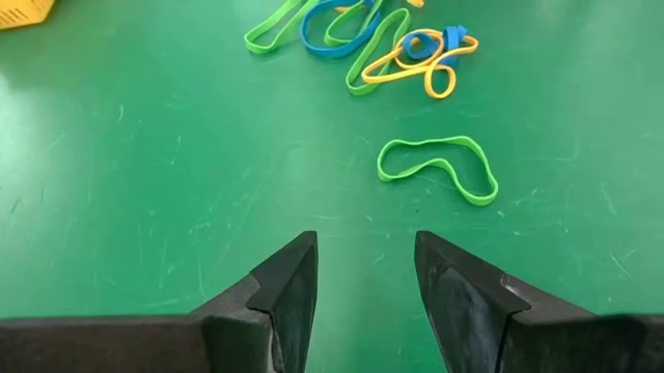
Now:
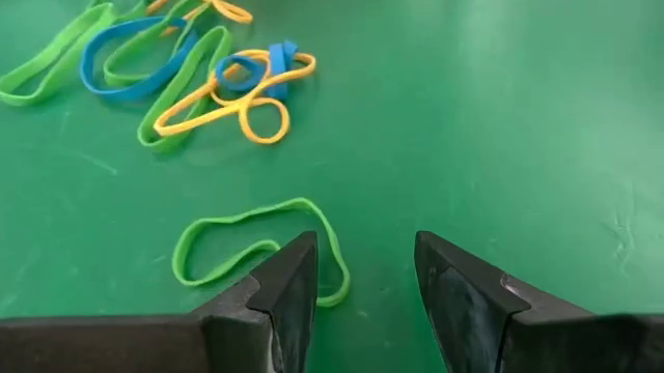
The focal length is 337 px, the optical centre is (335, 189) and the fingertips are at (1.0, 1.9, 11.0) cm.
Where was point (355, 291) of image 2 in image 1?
[498, 198]
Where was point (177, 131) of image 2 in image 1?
[377, 81]
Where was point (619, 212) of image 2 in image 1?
out of view
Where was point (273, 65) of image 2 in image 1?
[448, 42]
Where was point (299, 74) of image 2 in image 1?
[466, 50]
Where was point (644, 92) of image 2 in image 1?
out of view
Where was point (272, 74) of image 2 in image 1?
[447, 48]
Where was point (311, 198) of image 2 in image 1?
[471, 137]
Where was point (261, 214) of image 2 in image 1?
[435, 143]
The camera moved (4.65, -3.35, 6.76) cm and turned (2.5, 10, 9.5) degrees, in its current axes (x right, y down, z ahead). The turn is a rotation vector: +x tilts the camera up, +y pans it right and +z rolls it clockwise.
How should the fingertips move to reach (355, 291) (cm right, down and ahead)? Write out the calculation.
In image 1: (498, 198)
Lens distortion: small
Without the rotation = (498, 198) rotated by (-2.5, -10, -9.5) degrees = (431, 191)
Shift in y = 191 - 291 = -100 px
Pixels from centre = 191 - 189 = 2 px
Depth = (focal length * move down - pixels from centre * move ahead) / shift = (337 * (-3.35) - 2 * 6.76) / (-100) = (-1128.95 - 13.52) / (-100) = -1142.47 / (-100) = 11.4 cm
Right of the camera = (x - centre x) * depth / focal length = (355 - 335) * 11.4 / 337 = 0.7 cm
Down from the camera = (y - centre y) * depth / focal length = (291 - 189) * 11.4 / 337 = 3.5 cm
From the fingertips = (right, down, depth) - fingertips = (0.7, 3.5, 11.4) - (1.0, 1.9, 11.0) = (-0.3, 1.6, 0.4) cm
If I closed now, would that point be between the fingertips? maybe
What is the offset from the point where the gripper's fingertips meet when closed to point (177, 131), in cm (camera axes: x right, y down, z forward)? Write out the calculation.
In image 1: (377, 81)
Lens distortion: small
Without the rotation = (377, 81) rotated by (-2.5, -10, -9.5) degrees = (301, 97)
Shift in x = 301 - 177 = 124 px
Pixels from centre = 301 - 335 = -34 px
Depth = (focal length * move right - pixels from centre * move ahead) / shift = (337 * 4.65 - (-34) * 6.76) / 124 = (1567.05 - (-229.84)) / 124 = 1796.89 / 124 = 14.5 cm
Right of the camera = (x - centre x) * depth / focal length = (177 - 335) * 14.5 / 337 = -6.8 cm
Down from the camera = (y - centre y) * depth / focal length = (131 - 189) * 14.5 / 337 = -2.5 cm
From the fingertips = (right, down, depth) - fingertips = (-6.8, -2.5, 14.5) - (1.0, 1.9, 11.0) = (-7.8, -4.4, 3.5) cm
If I closed now, would that point be between the fingertips? no
